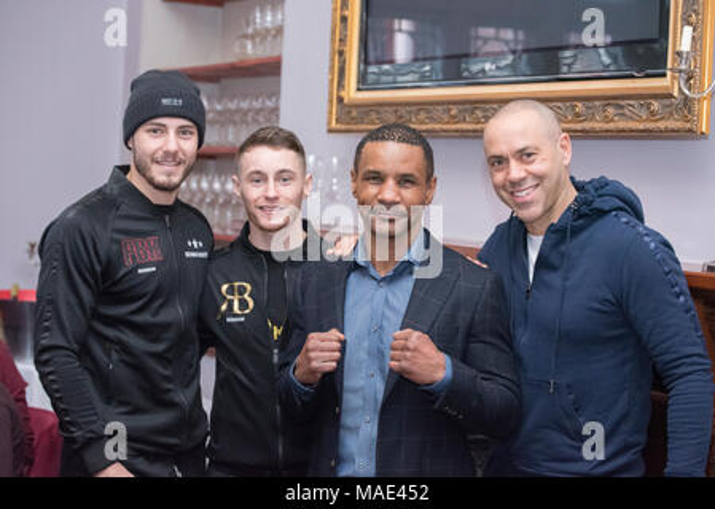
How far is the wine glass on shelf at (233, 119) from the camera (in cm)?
433.6
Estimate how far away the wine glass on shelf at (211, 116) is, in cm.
442.2
